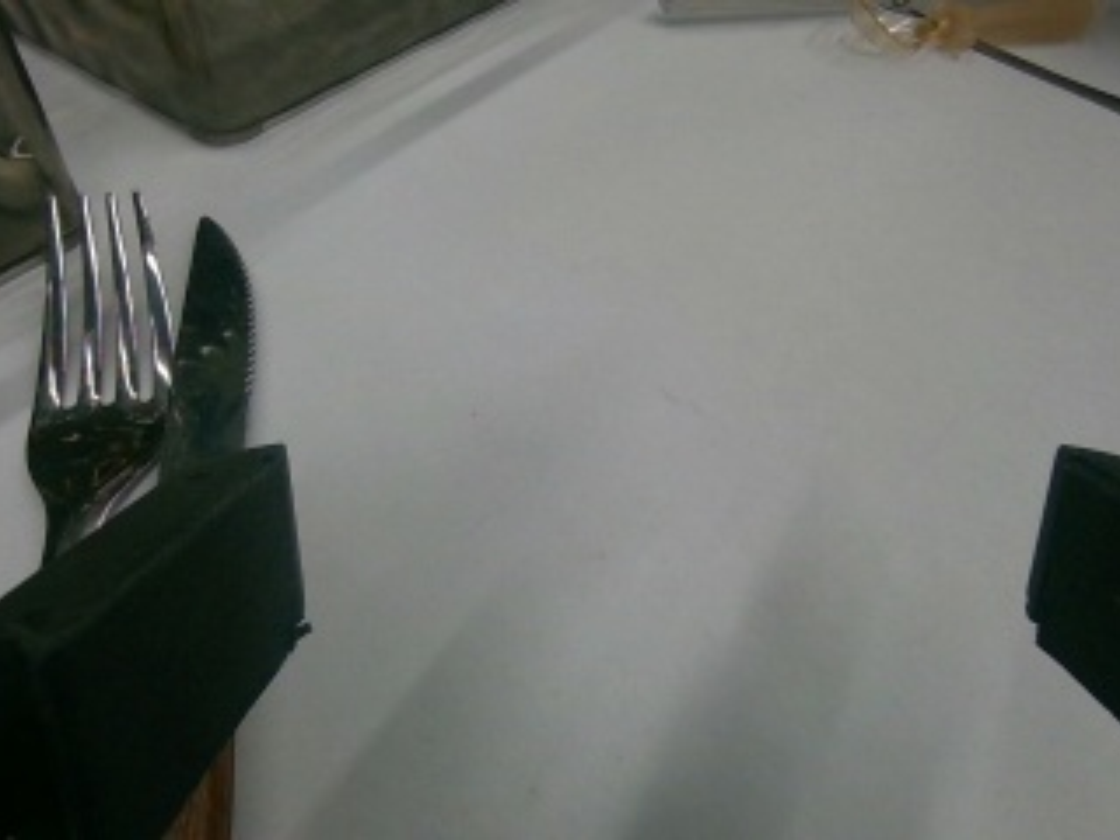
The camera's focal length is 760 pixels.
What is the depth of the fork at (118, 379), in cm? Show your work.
True size: about 2.4 cm
Edge pixels: (41, 373), (170, 384)
Apparent size = sqrt((170 - 41)^2 + (384 - 373)^2) = 129 px
Distance = focal length * true size / apparent size = 760 * 2.4 / 129 = 14.1 cm
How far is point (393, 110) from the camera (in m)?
0.22
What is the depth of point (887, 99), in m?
0.27
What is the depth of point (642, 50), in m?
0.26
